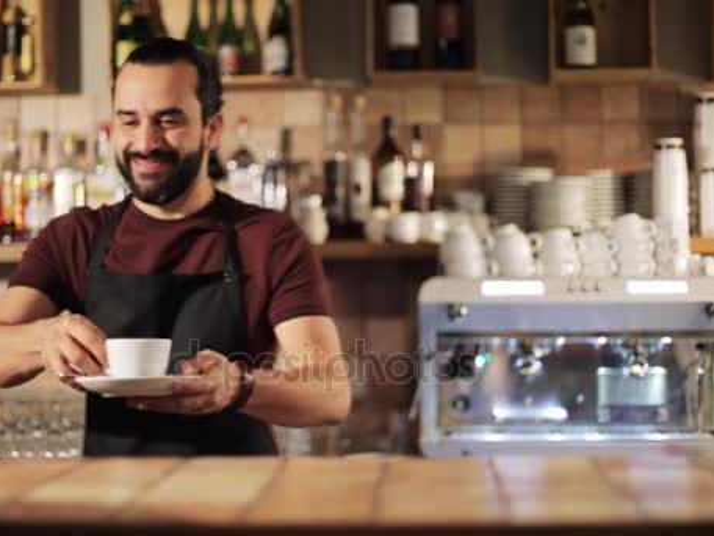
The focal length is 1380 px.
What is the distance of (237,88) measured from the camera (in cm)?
402

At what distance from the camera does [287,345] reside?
7.60ft

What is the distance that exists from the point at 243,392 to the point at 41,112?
2.38 metres

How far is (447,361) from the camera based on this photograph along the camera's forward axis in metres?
3.41

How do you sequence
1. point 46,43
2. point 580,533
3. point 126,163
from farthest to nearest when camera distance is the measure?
point 46,43 > point 126,163 > point 580,533

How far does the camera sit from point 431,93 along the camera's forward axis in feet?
13.4

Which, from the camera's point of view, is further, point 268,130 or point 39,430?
point 268,130

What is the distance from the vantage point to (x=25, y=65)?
4059 millimetres

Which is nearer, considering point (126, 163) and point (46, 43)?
point (126, 163)

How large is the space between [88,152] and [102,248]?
1.75 metres

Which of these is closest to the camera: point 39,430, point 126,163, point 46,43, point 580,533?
point 580,533

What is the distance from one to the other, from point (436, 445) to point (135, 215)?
1.21 metres

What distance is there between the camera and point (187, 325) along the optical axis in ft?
7.93

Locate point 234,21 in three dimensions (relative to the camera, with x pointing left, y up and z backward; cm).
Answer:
(36, 72, -404)

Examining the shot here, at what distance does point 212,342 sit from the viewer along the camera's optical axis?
2.41m

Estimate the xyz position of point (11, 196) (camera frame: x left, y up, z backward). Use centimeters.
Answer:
(101, 21, -401)

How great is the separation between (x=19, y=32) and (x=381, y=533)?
3.31 meters

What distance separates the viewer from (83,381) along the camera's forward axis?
1.77 m

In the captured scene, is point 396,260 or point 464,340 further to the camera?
point 396,260

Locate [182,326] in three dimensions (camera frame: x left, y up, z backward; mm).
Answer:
(312, -105, -2450)

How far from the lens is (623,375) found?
11.2 feet

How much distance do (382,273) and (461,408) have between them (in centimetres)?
78

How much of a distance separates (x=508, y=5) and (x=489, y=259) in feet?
2.95
